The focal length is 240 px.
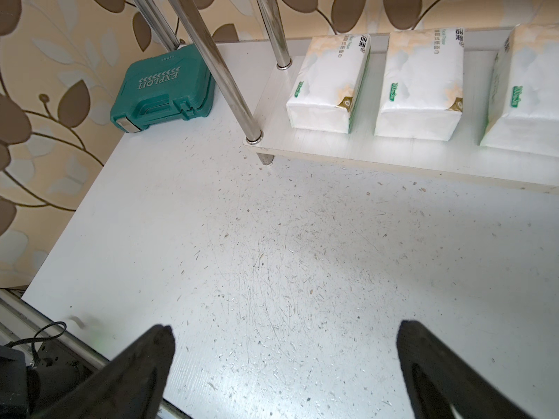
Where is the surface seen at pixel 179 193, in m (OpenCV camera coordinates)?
(-0.205, -0.031, 0.479)

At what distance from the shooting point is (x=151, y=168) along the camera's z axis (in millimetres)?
528

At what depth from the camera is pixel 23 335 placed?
1.433 feet

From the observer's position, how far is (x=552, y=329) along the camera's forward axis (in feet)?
0.861

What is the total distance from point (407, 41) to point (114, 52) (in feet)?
2.381

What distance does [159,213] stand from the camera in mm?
472

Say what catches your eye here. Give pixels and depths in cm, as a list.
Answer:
- bare table (266, 235): 39.4 cm

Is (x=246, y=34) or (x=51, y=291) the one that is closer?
(x=51, y=291)

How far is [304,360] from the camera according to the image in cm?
31.2

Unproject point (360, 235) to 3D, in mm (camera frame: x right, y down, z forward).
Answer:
(122, 36, 355)

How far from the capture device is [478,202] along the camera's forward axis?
32.9cm

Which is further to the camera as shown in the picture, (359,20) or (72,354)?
(359,20)

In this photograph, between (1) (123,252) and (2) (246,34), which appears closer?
(1) (123,252)

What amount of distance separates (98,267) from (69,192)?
0.269 m

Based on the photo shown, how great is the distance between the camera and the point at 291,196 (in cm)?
41.0

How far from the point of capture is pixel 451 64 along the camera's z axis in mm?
278

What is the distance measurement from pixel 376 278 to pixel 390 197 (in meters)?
0.119

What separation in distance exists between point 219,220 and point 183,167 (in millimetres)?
160
